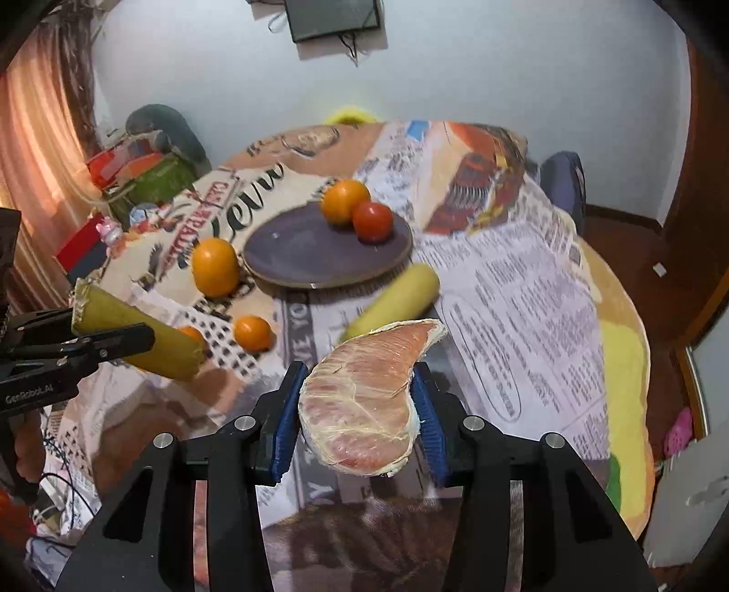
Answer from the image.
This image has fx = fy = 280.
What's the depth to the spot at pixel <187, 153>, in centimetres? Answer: Approximately 123.8 cm.
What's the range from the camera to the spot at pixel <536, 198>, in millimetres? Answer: Somewhere near 355 mm.
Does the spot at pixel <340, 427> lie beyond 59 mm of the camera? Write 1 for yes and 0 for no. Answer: 1
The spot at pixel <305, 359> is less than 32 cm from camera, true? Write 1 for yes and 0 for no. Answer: 1
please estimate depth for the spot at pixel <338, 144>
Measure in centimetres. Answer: Around 54.4 cm.
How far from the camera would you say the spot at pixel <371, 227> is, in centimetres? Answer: 30.3 cm, roughly.
